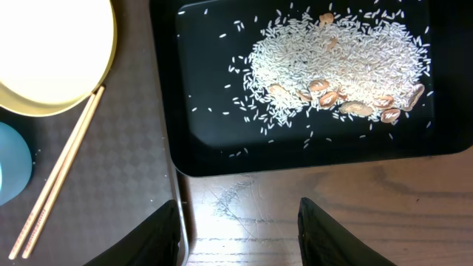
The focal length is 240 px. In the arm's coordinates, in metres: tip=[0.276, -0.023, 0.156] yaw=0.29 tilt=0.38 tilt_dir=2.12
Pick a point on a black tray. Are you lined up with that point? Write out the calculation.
Black tray: pixel (209, 135)
Going straight down, the gripper lands at: (250, 155)
Offset right in the picture ≈ -0.045 m
Offset up in the picture ≈ 0.021 m
Picture right, in the arm's axes = (cos(yaw), sin(yaw)) = (cos(0.29), sin(0.29)) = (0.958, 0.286)
Picture up, in the arm's axes = (-sin(yaw), cos(yaw)) = (-0.286, 0.958)
Move = offset right × picture right + offset up × picture up = -0.045 × (0.958, 0.286) + 0.021 × (-0.286, 0.958) = (-0.049, 0.007) m
Target = tip + move = (0.276, -0.023) + (-0.049, 0.007) = (0.227, -0.016) m
Length of the move = √((-0.049)² + 0.007²) = 0.049 m
Lined up (within 0.02 m)? 0.049 ≥ 0.02, so no
